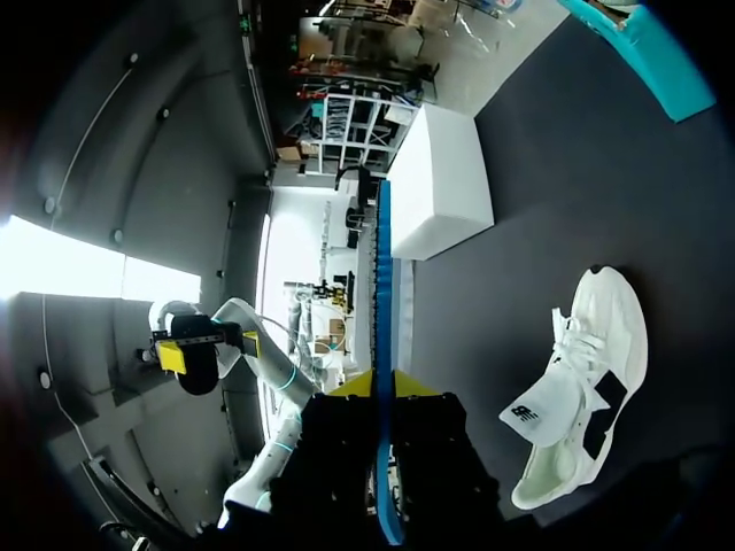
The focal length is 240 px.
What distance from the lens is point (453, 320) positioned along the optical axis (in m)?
0.60

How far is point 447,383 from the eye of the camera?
1.958 ft

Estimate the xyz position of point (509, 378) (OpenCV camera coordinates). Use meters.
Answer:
(0.226, 0.174, 0.372)

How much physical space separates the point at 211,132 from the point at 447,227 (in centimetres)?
404.0

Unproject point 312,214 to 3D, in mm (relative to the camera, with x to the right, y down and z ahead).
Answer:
(-1425, -1364, 4521)

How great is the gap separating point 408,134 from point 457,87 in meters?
2.27

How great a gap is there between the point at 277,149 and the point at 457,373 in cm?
490.8

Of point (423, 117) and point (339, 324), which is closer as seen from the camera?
point (423, 117)

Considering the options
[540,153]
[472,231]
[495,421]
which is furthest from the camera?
[472,231]

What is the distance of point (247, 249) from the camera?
13.723ft

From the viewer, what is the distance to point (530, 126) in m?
0.31

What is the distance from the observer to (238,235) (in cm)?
412.4

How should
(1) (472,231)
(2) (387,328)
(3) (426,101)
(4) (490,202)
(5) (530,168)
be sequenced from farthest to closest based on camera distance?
(3) (426,101)
(1) (472,231)
(4) (490,202)
(5) (530,168)
(2) (387,328)

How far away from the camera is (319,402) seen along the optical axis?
0.228ft

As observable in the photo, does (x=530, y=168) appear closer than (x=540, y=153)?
No

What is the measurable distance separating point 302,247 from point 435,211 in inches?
174.09

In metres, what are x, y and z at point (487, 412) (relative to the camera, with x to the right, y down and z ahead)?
(0.213, 0.269, 0.414)

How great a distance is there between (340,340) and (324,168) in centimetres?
346.5

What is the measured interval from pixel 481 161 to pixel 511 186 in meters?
0.12

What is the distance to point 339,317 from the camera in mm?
4302

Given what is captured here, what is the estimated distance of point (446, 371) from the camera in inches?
24.03

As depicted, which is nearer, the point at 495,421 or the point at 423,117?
the point at 495,421

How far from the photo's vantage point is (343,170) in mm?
3608
